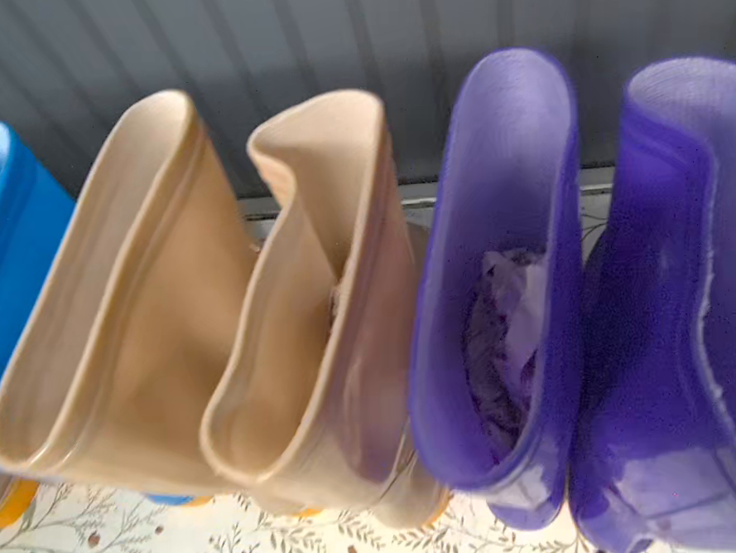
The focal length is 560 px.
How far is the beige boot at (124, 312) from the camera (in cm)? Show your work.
Real size: about 16.4 cm
Edge pixels: (107, 484), (146, 98)
Apparent size = sqrt((146 - 107)^2 + (484 - 98)^2) = 388 px
Distance = focal length * real size / apparent size = 560 * 16.4 / 388 = 23.7 cm
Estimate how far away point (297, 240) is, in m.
0.233
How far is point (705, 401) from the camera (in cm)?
15.6
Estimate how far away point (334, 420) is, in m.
0.189
